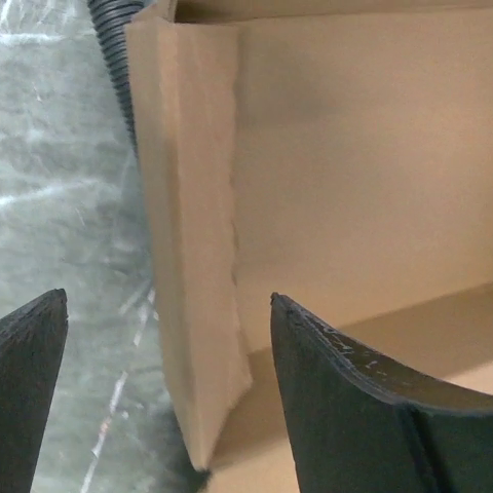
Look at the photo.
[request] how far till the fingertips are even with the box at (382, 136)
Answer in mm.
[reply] 115 mm
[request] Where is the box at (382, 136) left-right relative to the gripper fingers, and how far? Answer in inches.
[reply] 4.3 in right
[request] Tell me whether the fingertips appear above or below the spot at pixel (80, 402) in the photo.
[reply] Above
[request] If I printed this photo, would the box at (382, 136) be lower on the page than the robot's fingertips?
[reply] No
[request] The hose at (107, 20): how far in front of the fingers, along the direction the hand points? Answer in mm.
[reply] 121 mm
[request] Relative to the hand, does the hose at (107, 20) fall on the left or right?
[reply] Left
